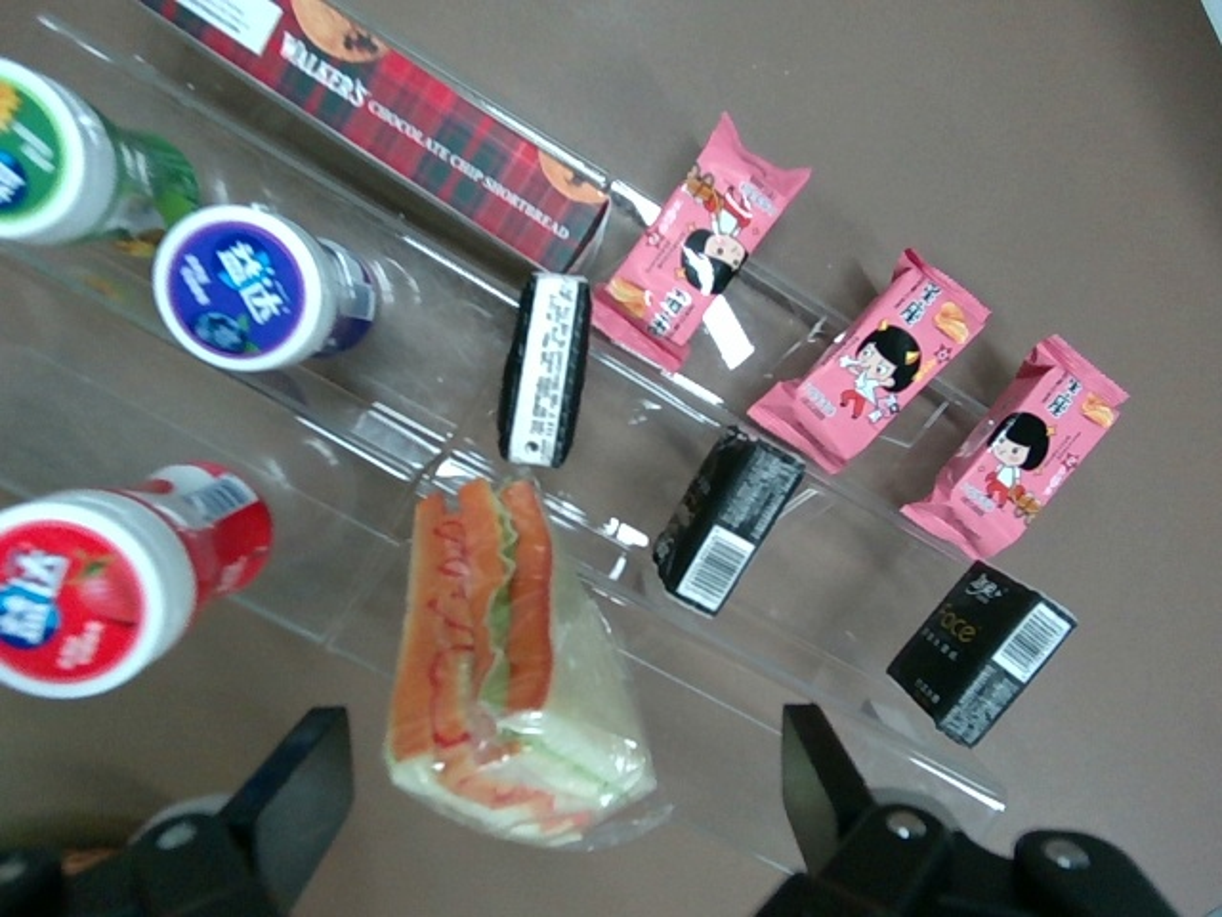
Determine the distance from the long red tartan biscuit box at (308, 52) to the small black packet at (995, 631).
Answer: 37.0 cm
What would a ruler say the small black packet at (995, 631) is, lengthwise?
Answer: 6.9 cm
